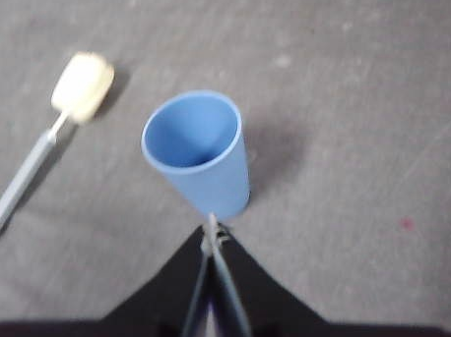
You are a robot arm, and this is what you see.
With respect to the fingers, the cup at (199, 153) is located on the left.
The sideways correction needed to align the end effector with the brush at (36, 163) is two hundred millimetres to the left.
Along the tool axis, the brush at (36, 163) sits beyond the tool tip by three hundred fifty-seven millimetres.
